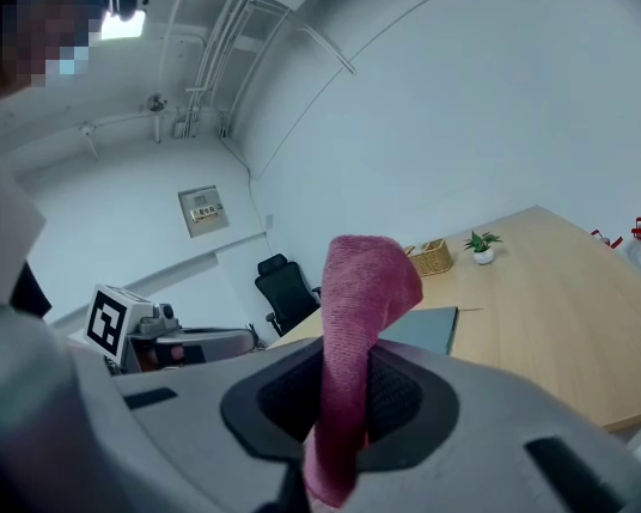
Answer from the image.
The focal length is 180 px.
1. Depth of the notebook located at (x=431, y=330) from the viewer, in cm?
Approximately 31.3 centimetres.
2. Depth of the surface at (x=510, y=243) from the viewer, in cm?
Approximately 42.4 centimetres.
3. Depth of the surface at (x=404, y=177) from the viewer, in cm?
Approximately 101.9 centimetres.
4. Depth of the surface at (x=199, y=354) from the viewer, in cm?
Approximately 14.9 centimetres.
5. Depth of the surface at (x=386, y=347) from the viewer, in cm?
Approximately 8.4 centimetres.
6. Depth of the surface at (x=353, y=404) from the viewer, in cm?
Approximately 8.2 centimetres.
